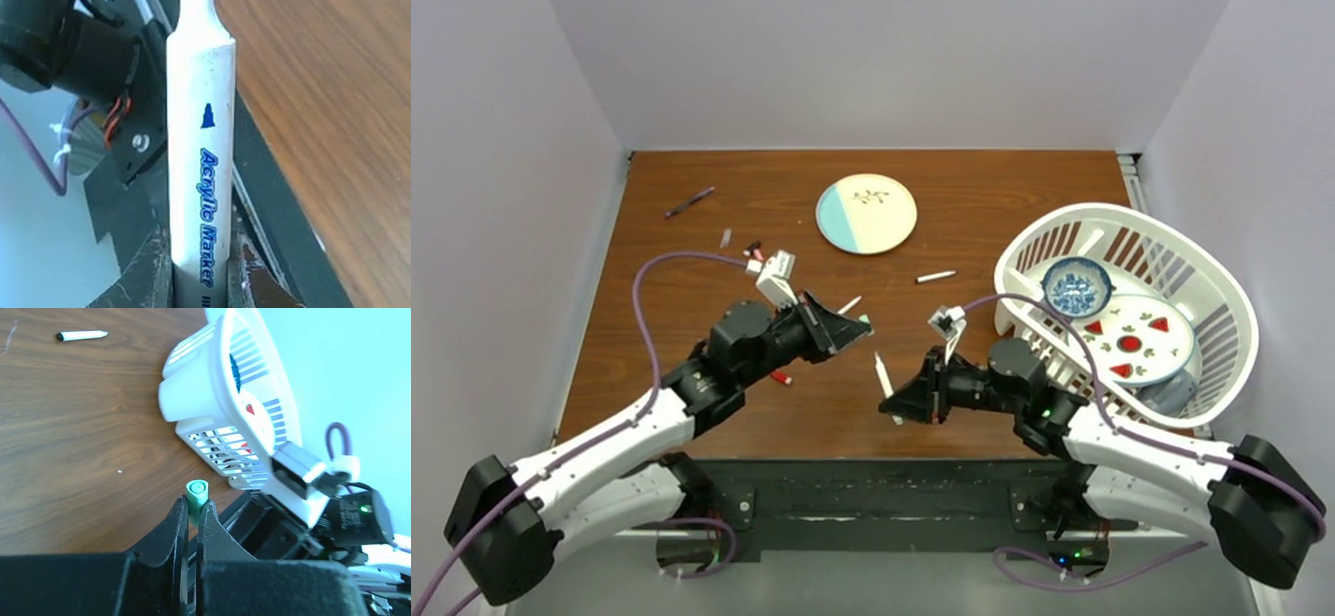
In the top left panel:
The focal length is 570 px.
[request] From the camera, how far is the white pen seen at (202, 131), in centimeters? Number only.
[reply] 10.7
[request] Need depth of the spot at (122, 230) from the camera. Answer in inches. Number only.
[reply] 16.6
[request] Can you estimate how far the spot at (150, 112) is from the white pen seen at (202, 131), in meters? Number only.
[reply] 0.329
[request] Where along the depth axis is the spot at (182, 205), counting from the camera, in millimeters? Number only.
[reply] 114
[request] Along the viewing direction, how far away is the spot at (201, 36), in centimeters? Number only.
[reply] 10.1
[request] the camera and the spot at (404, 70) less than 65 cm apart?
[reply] yes
